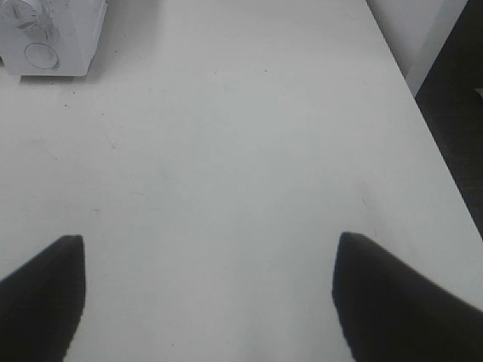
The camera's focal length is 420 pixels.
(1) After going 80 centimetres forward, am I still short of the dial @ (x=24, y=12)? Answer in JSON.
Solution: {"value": false}
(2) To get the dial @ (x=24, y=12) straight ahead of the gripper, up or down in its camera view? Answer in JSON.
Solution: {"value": "up"}
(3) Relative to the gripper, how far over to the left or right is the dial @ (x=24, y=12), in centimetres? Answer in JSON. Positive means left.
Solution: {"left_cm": 17.8}
